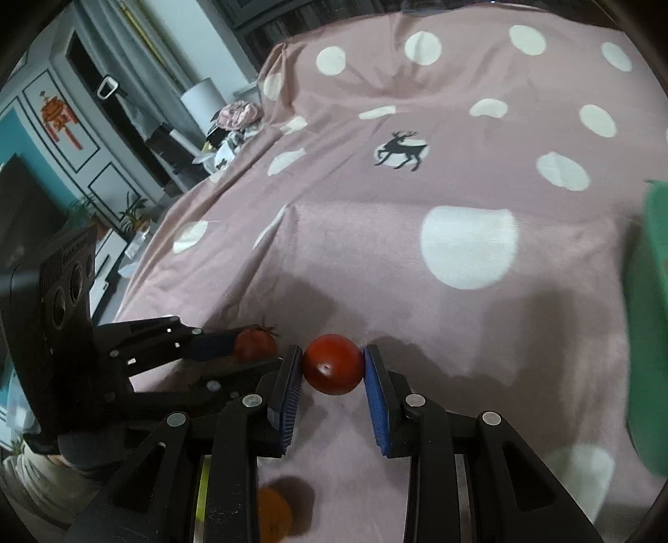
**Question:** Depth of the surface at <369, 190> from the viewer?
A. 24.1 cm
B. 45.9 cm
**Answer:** A

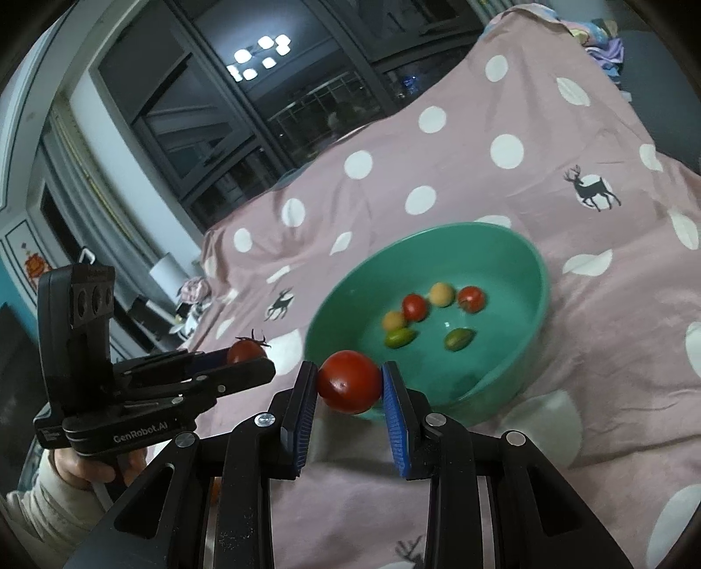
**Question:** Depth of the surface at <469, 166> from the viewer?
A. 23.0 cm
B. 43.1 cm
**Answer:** B

